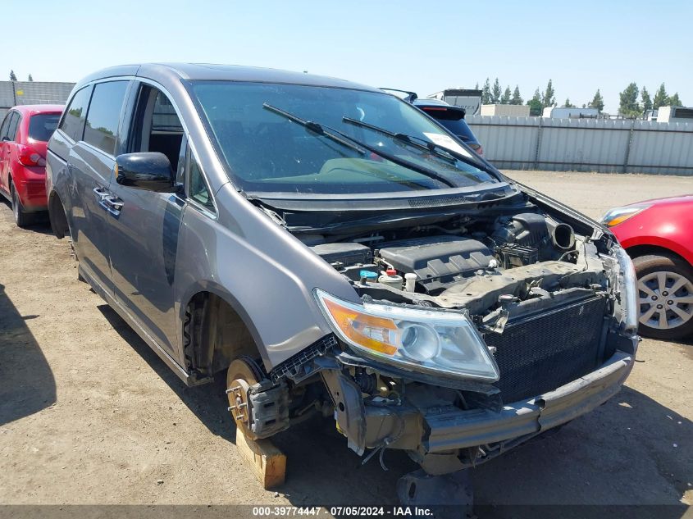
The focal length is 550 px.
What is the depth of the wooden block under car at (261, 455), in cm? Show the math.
Endpoints: (239, 428), (278, 486)
Physical size ≈ 34.8 cm
Size in the image = √((278 − 239)² + (486 − 428)²) = 70 px
Distance = focal length × physical size / size in the image = 550 × 34.8 / 70 = 273.4 cm
